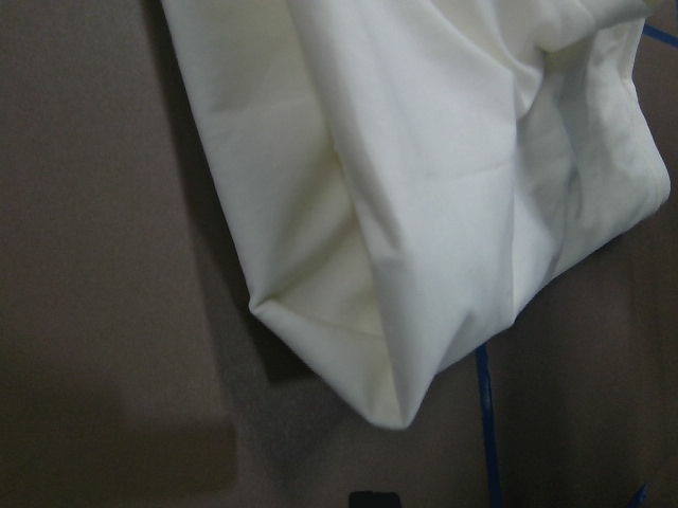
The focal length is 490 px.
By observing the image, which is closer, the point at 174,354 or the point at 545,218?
the point at 174,354

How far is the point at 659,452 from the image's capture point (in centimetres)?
43.2

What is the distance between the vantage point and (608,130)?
0.323m

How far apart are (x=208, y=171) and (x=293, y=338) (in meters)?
0.065

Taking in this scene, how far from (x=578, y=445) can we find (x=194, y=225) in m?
0.304

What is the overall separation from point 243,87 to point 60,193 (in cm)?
6.8

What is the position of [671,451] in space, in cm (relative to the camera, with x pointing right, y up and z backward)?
(30.7, -18.0, -45.3)

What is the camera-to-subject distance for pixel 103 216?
0.478ft

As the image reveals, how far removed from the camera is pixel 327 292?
0.184 m

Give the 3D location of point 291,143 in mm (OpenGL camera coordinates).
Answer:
(-17, 41, -179)

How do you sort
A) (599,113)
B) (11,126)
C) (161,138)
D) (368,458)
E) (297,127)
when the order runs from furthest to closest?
1. (599,113)
2. (368,458)
3. (297,127)
4. (161,138)
5. (11,126)

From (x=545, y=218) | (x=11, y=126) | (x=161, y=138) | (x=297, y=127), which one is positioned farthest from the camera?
(x=545, y=218)

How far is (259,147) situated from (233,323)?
6.2cm

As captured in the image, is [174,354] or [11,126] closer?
[11,126]

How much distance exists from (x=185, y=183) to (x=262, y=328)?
5.8 centimetres

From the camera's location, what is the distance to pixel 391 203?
0.140 m

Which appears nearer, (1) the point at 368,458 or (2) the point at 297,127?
(2) the point at 297,127

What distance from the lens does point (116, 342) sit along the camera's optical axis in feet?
0.483

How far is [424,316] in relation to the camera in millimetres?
145

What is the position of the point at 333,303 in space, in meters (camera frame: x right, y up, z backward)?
(-0.002, -0.017, -0.183)

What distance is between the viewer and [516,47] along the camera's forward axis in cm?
23.1

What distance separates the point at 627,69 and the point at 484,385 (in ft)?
0.819

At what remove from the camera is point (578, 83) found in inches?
12.25
